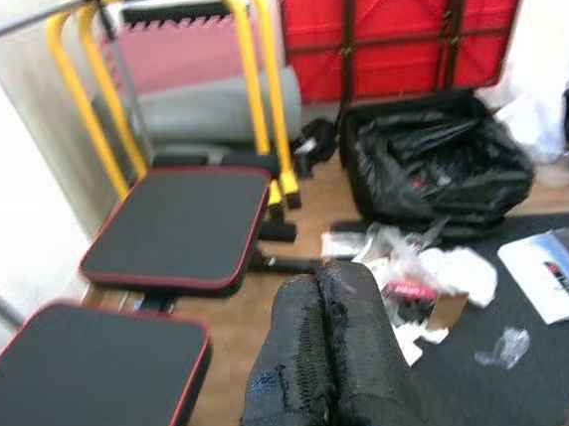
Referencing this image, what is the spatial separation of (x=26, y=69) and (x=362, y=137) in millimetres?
915

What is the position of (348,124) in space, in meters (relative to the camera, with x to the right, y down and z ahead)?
(0.198, -0.272, 1.231)

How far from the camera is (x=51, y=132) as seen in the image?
111.5cm

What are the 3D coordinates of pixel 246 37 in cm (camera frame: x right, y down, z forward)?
(-10.5, -48.3, 110.6)

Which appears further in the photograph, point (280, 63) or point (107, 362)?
point (280, 63)

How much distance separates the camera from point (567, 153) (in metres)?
1.347

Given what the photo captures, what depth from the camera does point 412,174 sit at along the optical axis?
4.088ft

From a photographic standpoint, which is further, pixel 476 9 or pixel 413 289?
pixel 476 9

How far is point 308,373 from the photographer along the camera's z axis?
65mm

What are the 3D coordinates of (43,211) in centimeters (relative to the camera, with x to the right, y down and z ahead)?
(-60.0, -0.5, 101.2)

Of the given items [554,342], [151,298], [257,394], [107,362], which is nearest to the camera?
[257,394]

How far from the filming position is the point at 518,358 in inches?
33.36

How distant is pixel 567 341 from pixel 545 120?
2.683 ft

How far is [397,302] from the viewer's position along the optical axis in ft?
3.065

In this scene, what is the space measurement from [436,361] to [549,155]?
91.8cm

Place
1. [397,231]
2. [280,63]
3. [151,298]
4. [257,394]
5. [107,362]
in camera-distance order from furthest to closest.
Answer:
[280,63] → [397,231] → [151,298] → [107,362] → [257,394]

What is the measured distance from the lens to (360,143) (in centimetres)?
115.6

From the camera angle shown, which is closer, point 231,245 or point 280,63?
point 231,245

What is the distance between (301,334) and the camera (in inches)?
2.83

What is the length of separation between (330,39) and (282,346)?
1.454m

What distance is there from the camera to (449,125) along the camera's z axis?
3.985 ft

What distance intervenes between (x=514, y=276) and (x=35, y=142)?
125.4 cm

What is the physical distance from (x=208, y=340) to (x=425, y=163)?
0.947 m
